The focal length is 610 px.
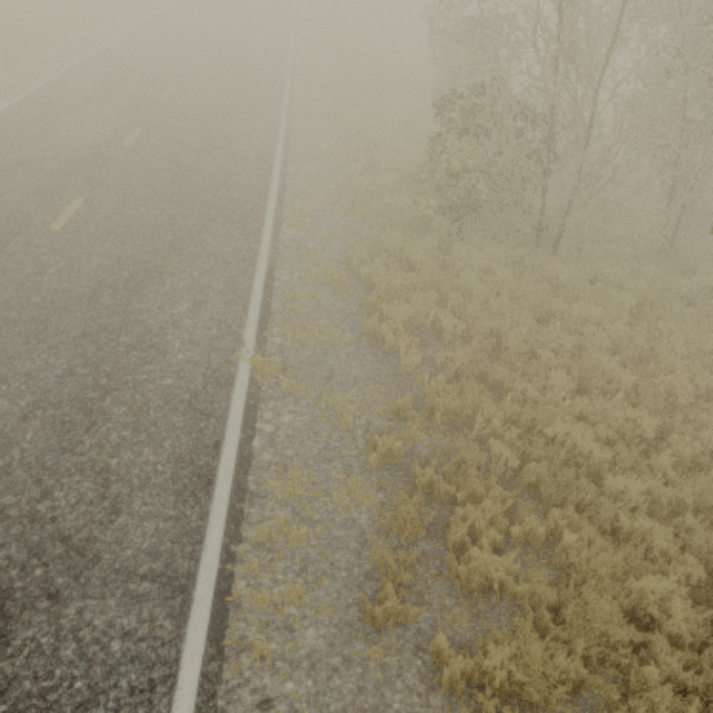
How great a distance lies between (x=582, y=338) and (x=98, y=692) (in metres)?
8.44

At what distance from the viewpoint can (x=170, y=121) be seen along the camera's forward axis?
1770 centimetres

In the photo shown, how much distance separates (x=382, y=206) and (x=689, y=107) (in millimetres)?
9485

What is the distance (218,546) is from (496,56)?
16.0 meters

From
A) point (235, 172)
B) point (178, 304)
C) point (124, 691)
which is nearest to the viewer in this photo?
point (124, 691)

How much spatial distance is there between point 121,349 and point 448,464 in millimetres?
4862

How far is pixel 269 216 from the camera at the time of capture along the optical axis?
13369 mm

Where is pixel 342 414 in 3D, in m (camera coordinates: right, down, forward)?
(-0.14, 0.76, 8.57)

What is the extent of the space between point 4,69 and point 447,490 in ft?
71.2

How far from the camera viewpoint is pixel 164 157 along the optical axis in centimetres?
1530

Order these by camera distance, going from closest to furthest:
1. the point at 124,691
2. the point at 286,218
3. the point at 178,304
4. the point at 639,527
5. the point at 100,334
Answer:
1. the point at 124,691
2. the point at 639,527
3. the point at 100,334
4. the point at 178,304
5. the point at 286,218

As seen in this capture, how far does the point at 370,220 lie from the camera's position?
45.1 feet

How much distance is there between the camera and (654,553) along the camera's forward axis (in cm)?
667

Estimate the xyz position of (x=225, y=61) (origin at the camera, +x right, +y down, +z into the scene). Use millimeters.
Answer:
(-5209, -12153, 25087)

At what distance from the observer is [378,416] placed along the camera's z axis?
8618mm

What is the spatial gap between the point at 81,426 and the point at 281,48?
27035 mm

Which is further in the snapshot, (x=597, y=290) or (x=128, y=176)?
(x=128, y=176)

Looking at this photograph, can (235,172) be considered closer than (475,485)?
No

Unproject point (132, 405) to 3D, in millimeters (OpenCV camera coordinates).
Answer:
(-2719, 557, 8149)

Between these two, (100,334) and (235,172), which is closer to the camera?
(100,334)

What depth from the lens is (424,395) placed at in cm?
907

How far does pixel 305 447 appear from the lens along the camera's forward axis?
26.4ft

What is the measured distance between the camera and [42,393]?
321 inches
